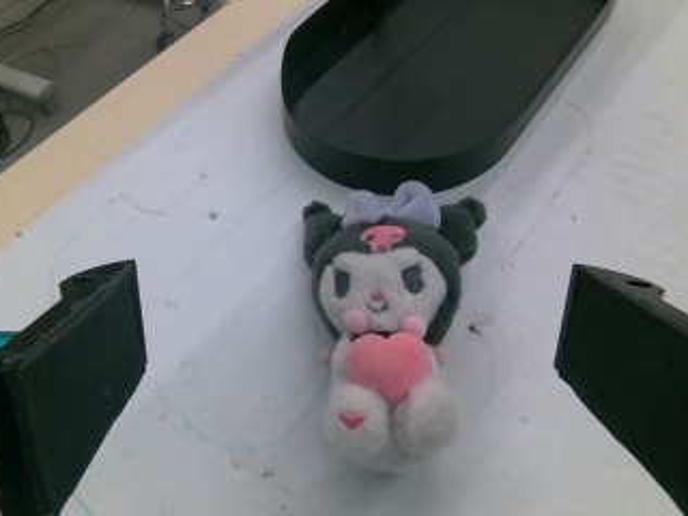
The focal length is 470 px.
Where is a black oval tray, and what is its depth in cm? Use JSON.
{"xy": [422, 78], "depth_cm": 31.5}
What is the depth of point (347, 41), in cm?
33.7
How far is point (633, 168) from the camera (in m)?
0.259
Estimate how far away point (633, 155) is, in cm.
26.4
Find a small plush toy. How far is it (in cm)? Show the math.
Location: (388, 254)
Edges: (394, 196), (394, 469)
Span in the image = 469 − 196 = 273 px
Actual span ≈ 11.7 cm
Distance from the camera = focal length × actual span ÷ span in the image = 470 × 11.7 ÷ 273 = 20.1 cm
